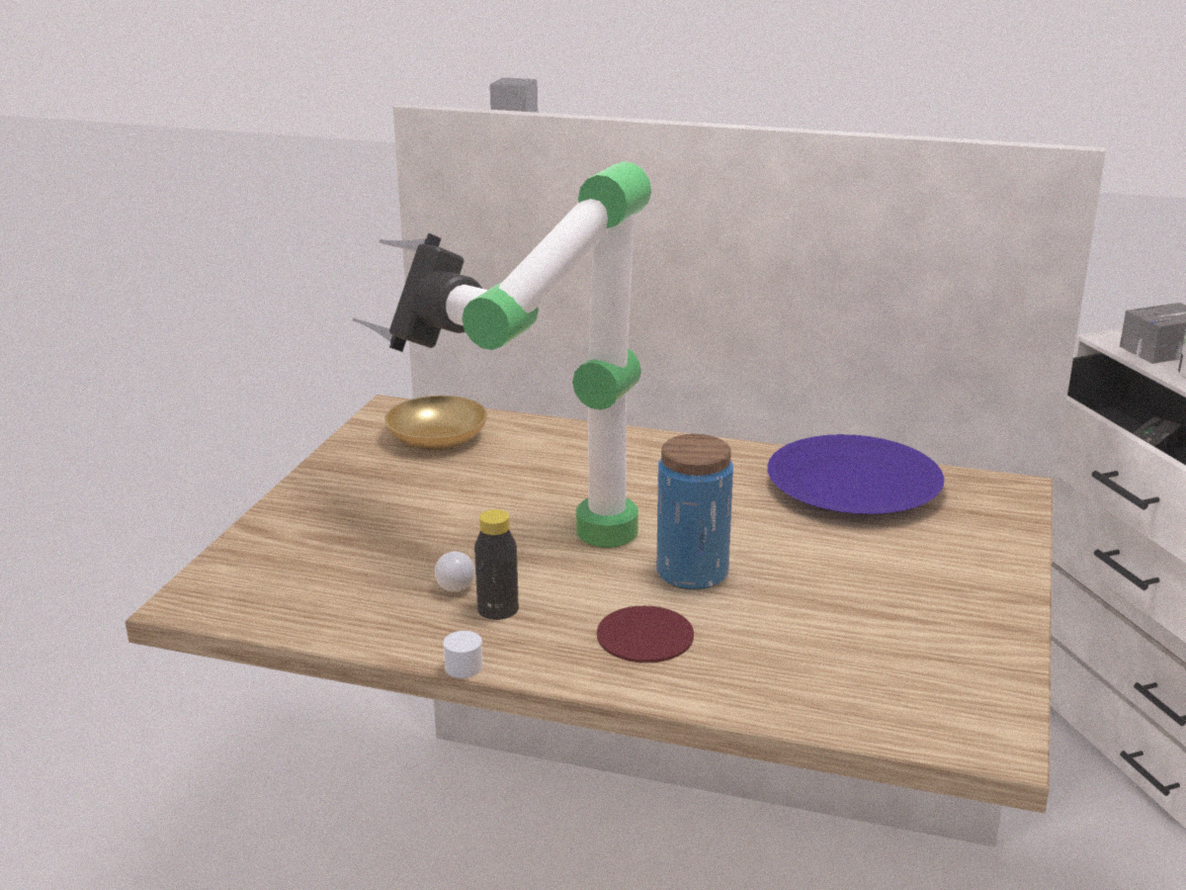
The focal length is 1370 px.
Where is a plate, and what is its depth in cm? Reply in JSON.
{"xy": [855, 474], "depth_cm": 169.8}
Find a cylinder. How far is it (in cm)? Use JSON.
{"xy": [463, 654], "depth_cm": 131.0}
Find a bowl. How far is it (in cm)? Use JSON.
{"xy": [436, 421], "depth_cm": 183.8}
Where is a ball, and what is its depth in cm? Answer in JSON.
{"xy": [455, 572], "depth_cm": 143.8}
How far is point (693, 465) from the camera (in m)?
1.397
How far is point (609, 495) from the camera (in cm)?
153.0
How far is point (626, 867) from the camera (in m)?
2.088
